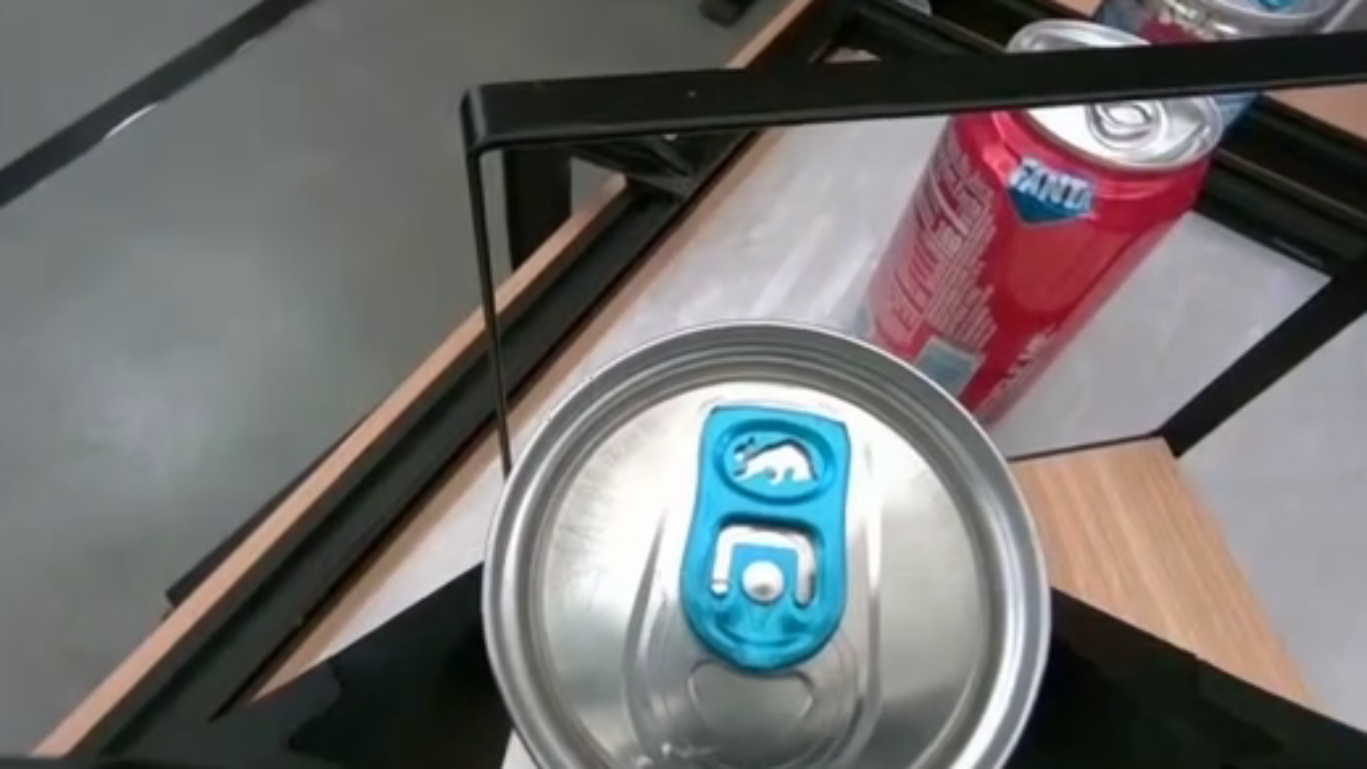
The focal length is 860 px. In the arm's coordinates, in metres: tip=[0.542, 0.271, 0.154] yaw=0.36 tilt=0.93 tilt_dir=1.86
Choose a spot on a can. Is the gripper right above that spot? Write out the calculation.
Can: at (767, 593)
Where the gripper would land: (721, 589)
Error right in the image: about 0.000 m
Error up in the image: about -0.012 m
Image right, in the arm's axes = (cos(yaw), sin(yaw)) = (cos(0.36), sin(0.36)) = (0.936, 0.352)
Image up, in the arm's axes = (-sin(yaw), cos(yaw)) = (-0.352, 0.936)
Move = error right * image right + error up * image up = 0.000 * (0.936, 0.352) + (-0.012) * (-0.352, 0.936) = (0.004, -0.011) m
Target = tip + move = (0.542, 0.271) + (0.004, -0.011) = (0.546, 0.260) m
Length of the move = sqrt(0.004^2 + (-0.011)^2) = 0.012 m
Lined up (within 0.02 m)? 0.012 < 0.02, so yes
